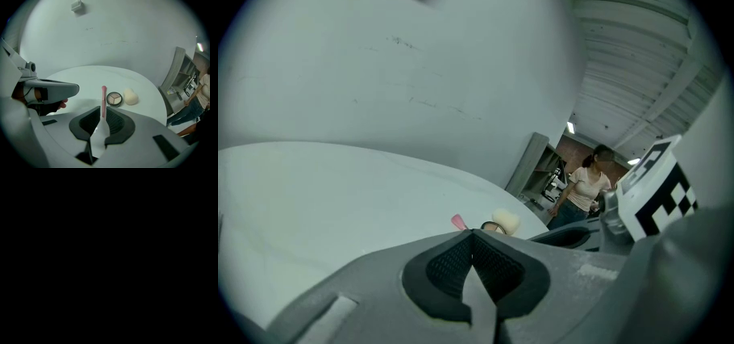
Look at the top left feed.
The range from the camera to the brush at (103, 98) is 16.4 centimeters.
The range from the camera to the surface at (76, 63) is 46.1 centimeters.
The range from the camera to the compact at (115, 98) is 14.6 centimeters.
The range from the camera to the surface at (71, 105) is 15.2 centimeters.
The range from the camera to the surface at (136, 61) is 39.2 centimeters.
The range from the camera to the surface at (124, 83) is 21.6 centimeters.
